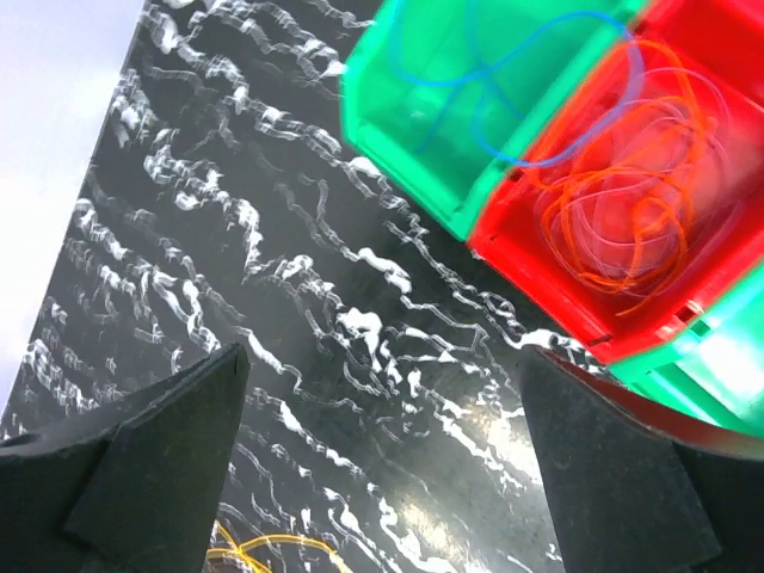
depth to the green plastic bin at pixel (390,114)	14 inches
